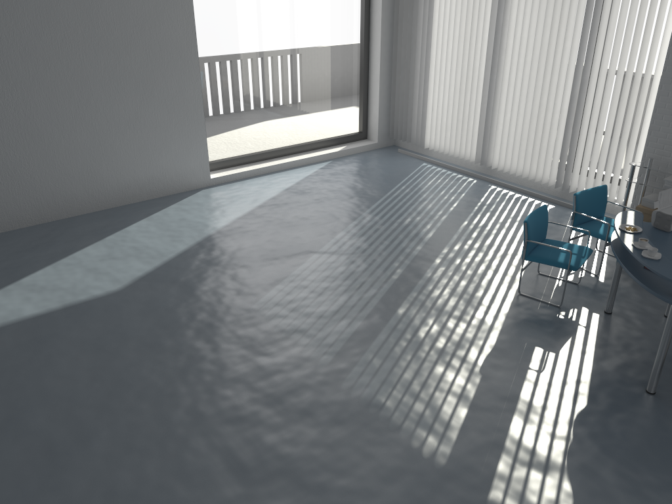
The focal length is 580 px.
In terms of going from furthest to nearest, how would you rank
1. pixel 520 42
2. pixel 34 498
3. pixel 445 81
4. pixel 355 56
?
pixel 355 56 > pixel 445 81 > pixel 520 42 > pixel 34 498

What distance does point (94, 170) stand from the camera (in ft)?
22.7

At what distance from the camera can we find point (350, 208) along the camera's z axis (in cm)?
718

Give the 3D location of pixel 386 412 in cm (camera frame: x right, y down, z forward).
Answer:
(34, 107, 387)

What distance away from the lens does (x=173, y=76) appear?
7.11 metres

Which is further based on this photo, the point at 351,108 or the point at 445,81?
the point at 351,108

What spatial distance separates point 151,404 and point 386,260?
2.80m

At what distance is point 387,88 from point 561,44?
9.89 ft

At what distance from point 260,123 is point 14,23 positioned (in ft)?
11.1

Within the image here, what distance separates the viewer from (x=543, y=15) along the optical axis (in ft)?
22.8

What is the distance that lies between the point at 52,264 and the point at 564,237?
5.39 m

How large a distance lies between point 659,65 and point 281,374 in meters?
5.03

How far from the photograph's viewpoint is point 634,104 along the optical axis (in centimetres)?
641

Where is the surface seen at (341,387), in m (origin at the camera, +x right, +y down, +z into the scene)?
(0.04, 0.96, 4.10)

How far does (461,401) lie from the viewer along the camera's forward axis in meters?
3.97

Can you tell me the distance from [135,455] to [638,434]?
3.14 m

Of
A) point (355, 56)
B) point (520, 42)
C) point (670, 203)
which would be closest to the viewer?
point (670, 203)

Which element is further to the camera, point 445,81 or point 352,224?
point 445,81

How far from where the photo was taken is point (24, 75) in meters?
6.14

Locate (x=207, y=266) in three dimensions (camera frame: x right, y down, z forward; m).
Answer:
(-1.28, 0.14, 5.79)

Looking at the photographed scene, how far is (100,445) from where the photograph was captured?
360cm

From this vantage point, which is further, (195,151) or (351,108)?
(351,108)

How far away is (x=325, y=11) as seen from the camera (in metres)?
8.46
